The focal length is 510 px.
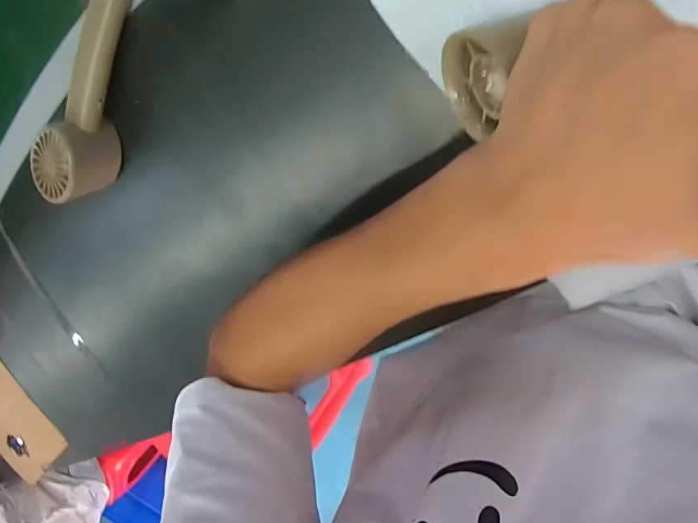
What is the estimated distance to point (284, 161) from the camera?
0.312m

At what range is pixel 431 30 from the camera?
0.245m

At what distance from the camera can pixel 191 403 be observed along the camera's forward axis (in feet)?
0.876

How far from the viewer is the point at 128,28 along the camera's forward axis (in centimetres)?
31.3

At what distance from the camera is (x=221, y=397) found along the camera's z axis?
10.35 inches

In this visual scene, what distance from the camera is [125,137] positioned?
13.89 inches

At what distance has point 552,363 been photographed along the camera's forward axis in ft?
0.898

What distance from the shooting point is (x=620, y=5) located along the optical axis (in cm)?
11.4

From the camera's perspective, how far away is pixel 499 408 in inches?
10.09
